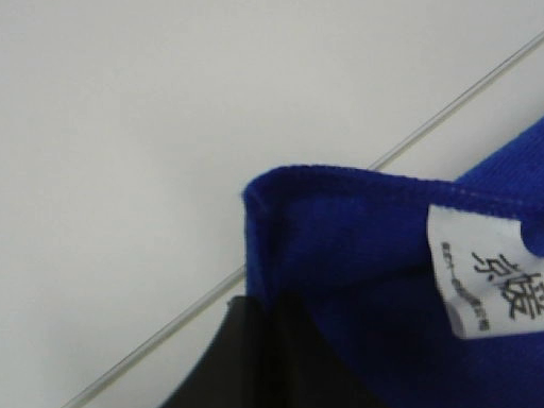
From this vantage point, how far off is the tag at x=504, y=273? About 157 mm from the camera.
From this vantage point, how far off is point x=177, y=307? About 197 mm from the camera.
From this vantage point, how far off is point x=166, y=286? About 202 mm from the camera.
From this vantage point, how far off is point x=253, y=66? About 248 mm from the camera.
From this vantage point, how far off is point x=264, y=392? About 112 mm from the camera.
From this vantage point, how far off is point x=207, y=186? About 220 mm from the camera.
